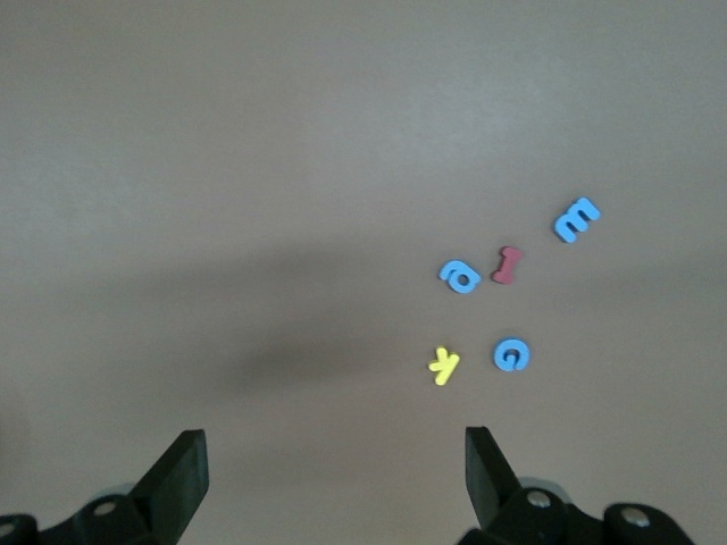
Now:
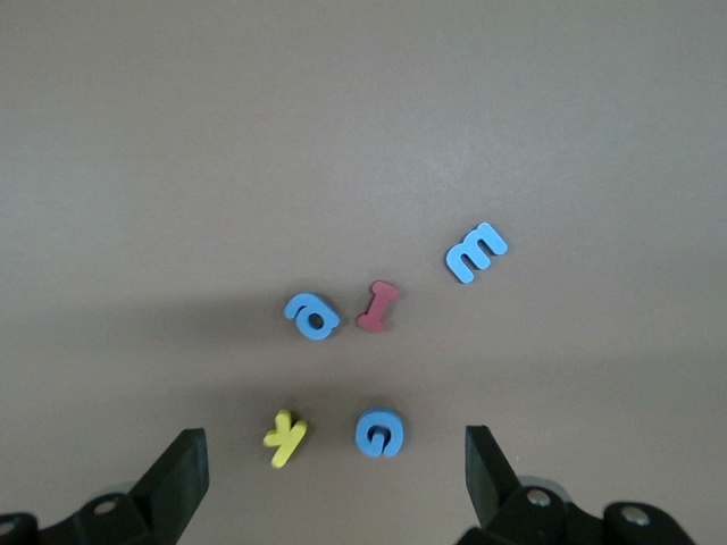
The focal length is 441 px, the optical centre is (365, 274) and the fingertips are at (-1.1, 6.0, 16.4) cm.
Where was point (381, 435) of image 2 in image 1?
[513, 356]
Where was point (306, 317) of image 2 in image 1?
[456, 277]
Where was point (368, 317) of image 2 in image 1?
[500, 273]
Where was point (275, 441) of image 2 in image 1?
[437, 367]
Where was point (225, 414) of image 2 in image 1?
[399, 351]
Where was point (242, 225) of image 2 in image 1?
[403, 214]
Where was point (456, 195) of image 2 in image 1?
[559, 178]
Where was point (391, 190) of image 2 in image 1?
[510, 179]
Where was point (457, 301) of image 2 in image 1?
[563, 257]
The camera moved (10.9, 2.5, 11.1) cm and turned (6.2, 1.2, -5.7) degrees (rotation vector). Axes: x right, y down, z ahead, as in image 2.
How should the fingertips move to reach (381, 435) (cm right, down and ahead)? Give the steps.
Same point in image 1: (513, 356)
Lens distortion: small
Without the rotation = (513, 356) rotated by (-6.2, -1.2, 5.7) degrees = (495, 420)
Parallax in x = 495 - 381 = 114 px
Pixels from centre = 495 - 365 = 130 px
Depth = (focal length · move right - pixels from centre · move ahead) / parallax = (441 · 10.9 - 130 · 11.1) / 114 = (4806.9 - 1443) / 114 = 3363.9 / 114 = 29.5 cm
Right of the camera = (x - centre x) · depth / focal length = (381 - 365) · 29.5 / 441 = 1.1 cm
Down from the camera = (y - centre y) · depth / focal length = (435 - 274) · 29.5 / 441 = 10.8 cm
From the fingertips = (right, down, depth) - fingertips = (1.1, 10.8, 29.5) - (-1.1, 6.0, 16.4) = (2.2, 4.8, 13.1) cm
If I closed now, would that point be between the fingertips? no
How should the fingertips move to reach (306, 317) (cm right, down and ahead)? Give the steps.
Same point in image 1: (456, 277)
Lens distortion: small
Without the rotation = (456, 277) rotated by (-6.2, -1.2, 5.7) degrees = (444, 333)
Parallax in x = 444 - 306 = 138 px
Pixels from centre = 444 - 365 = 79 px
Depth = (focal length · move right - pixels from centre · move ahead) / parallax = (441 · 10.9 - 79 · 11.1) / 138 = (4806.9 - 876.9) / 138 = 3930 / 138 = 28.5 cm
Right of the camera = (x - centre x) · depth / focal length = (306 - 365) · 28.5 / 441 = -3.8 cm
Down from the camera = (y - centre y) · depth / focal length = (317 - 274) · 28.5 / 441 = 2.8 cm
From the fingertips = (right, down, depth) - fingertips = (-3.8, 2.8, 28.5) - (-1.1, 6.0, 16.4) = (-2.7, -3.2, 12.1) cm
If I closed now, would that point be between the fingertips? no
